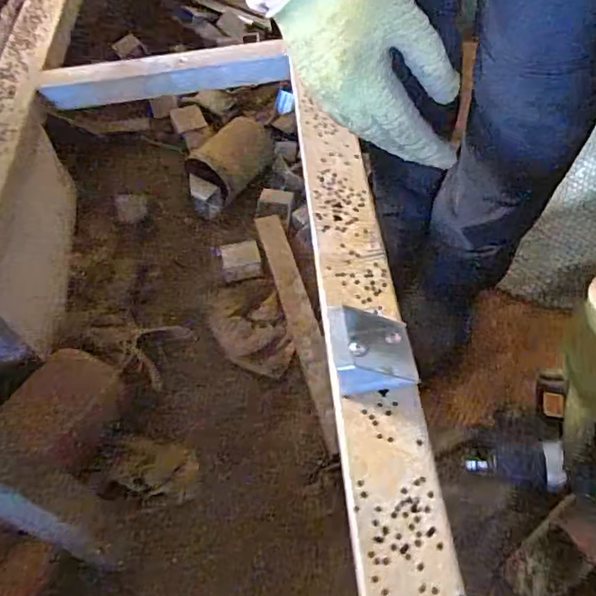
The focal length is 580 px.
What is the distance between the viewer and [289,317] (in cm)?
88.4

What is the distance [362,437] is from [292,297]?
562 millimetres

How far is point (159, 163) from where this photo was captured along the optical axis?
110.3 centimetres

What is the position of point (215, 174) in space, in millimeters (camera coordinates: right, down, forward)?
(-143, -228, 1007)

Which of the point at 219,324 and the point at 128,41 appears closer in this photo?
the point at 219,324

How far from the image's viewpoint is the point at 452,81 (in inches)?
15.09

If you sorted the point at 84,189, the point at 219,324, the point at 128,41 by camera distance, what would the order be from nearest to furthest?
the point at 219,324 → the point at 84,189 → the point at 128,41

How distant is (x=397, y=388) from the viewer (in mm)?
356

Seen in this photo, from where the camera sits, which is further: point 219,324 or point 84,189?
point 84,189

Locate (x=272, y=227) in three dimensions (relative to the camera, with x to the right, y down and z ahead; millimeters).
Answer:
(-40, -130, 976)

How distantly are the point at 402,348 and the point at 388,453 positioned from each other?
0.06 metres

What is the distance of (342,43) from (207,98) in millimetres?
851

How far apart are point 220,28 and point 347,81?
1.04 metres

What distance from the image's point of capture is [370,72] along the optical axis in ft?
1.19

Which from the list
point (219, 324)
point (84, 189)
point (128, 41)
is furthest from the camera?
point (128, 41)

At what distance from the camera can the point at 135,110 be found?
1103 mm

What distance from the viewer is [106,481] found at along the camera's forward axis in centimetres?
78.9

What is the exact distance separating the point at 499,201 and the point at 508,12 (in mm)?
237

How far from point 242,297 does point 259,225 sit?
0.14m

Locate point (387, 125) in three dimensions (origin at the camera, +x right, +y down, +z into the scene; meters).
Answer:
(0.064, -0.124, 0.388)

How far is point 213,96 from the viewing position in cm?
114.2

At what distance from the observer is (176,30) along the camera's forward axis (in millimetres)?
1287
